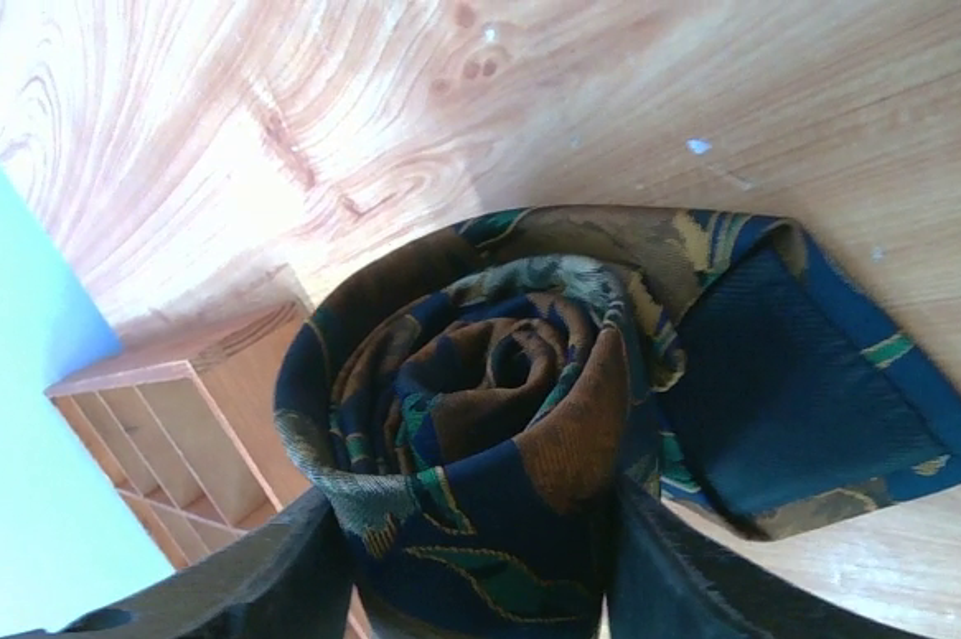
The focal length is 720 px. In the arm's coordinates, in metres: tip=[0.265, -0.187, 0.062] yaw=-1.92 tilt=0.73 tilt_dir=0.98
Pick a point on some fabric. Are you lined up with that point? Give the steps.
Fabric: pixel (569, 346)
Spot straight below the gripper: (615, 370)
Offset right in the image ≈ 0.010 m (measured parallel to the ground, though from here the point appears left of the landing spot)
Offset up in the image ≈ 0.036 m
Image right, in the arm's axes = (cos(yaw), sin(yaw)) = (cos(-1.92), sin(-1.92)) = (-0.342, -0.940)
Image up, in the arm's axes = (-sin(yaw), cos(yaw)) = (0.940, -0.342)
Move = offset right * image right + offset up * image up = 0.010 * (-0.342, -0.940) + 0.036 * (0.940, -0.342) = (0.030, -0.022) m
Target = tip + move = (0.265, -0.187) + (0.030, -0.022) = (0.295, -0.209) m
Length of the move = sqrt(0.030^2 + (-0.022)^2) = 0.037 m
Lined up (within 0.02 m)? 0.037 >= 0.02, so no
